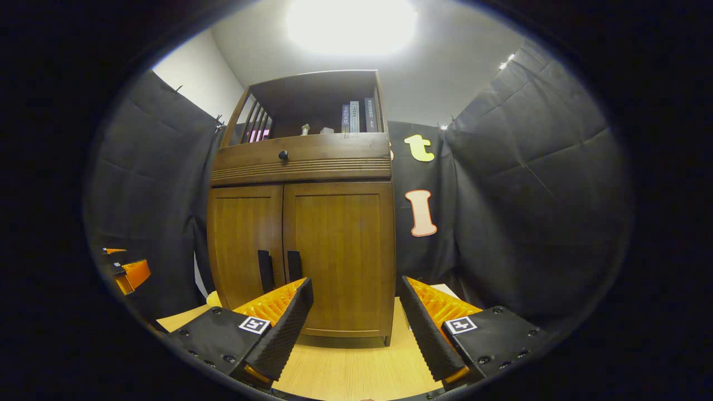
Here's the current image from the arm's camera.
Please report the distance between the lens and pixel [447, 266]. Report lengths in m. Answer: Around 0.962 metres
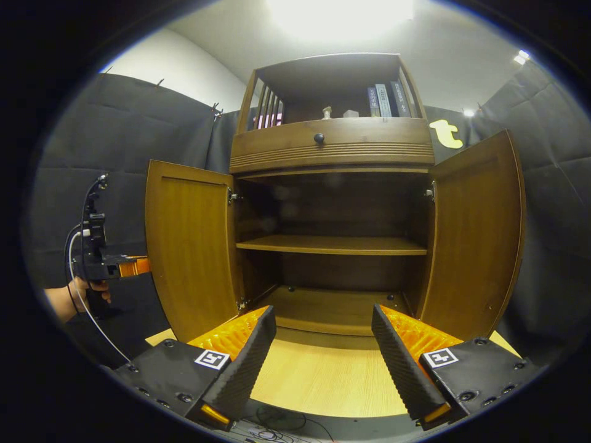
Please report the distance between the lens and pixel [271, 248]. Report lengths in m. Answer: Around 0.184 metres
